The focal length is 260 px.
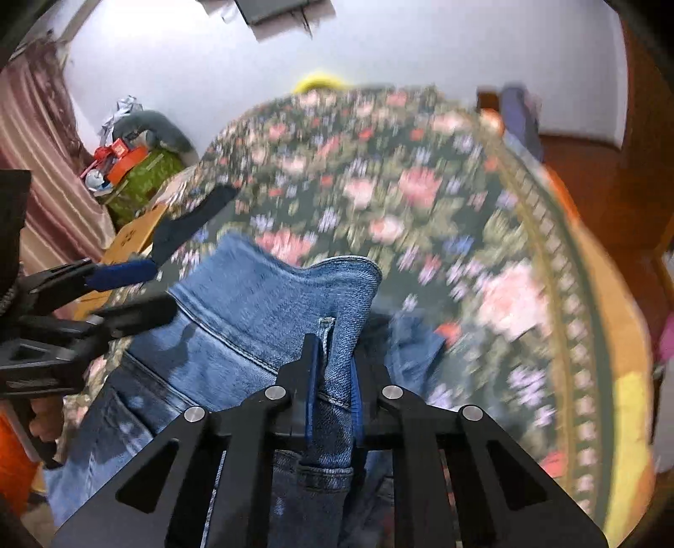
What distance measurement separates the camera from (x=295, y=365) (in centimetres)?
9.5

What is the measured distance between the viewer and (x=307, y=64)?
3.189 feet

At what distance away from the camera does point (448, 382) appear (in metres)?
0.150

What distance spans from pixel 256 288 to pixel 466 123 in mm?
359

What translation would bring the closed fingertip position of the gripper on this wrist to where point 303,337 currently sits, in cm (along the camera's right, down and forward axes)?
(-1.5, -0.8, 0.1)

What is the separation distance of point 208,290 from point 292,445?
0.382 feet

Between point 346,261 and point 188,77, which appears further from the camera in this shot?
point 188,77

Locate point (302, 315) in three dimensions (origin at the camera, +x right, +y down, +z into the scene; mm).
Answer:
(-14, 18, 137)

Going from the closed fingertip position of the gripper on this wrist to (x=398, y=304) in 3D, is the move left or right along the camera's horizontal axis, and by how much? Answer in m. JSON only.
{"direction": "right", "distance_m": 0.053}

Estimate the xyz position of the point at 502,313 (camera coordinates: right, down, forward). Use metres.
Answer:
(0.122, 0.024, 0.154)

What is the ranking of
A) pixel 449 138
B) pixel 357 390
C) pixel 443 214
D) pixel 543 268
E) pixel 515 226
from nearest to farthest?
pixel 357 390
pixel 543 268
pixel 515 226
pixel 443 214
pixel 449 138

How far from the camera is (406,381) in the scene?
12.6 centimetres

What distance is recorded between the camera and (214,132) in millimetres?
1300

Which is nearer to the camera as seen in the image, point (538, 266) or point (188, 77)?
point (538, 266)

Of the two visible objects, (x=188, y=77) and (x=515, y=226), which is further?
(x=188, y=77)

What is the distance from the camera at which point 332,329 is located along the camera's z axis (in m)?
0.122

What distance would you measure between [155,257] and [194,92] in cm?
131.6

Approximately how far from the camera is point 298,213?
0.283 m

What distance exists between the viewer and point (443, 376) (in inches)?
6.08

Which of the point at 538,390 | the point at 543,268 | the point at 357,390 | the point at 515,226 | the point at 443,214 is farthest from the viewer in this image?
the point at 443,214

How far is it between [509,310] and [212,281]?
0.204 metres

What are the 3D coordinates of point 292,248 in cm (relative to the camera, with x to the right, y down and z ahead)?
(-3.5, -3.1, 24.8)

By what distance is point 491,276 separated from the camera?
17.2 centimetres

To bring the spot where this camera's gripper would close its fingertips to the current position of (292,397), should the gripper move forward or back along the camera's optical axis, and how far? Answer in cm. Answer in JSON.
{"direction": "back", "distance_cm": 5.2}

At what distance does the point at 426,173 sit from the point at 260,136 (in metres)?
0.400

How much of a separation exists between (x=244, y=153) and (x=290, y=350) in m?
0.527

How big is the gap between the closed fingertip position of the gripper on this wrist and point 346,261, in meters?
0.049
